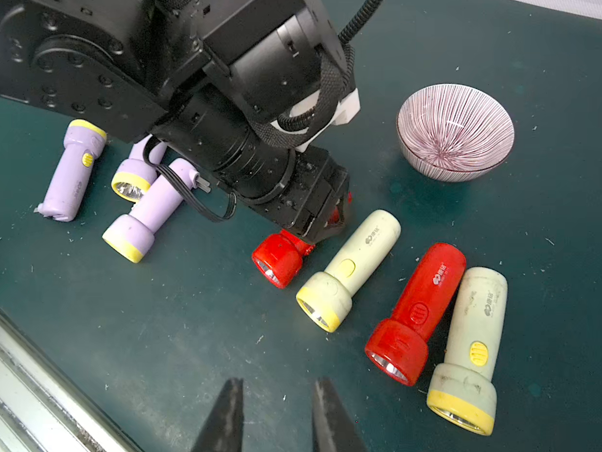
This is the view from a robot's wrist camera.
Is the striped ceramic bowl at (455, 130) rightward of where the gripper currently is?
Yes.
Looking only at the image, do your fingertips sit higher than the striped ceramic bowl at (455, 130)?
No.
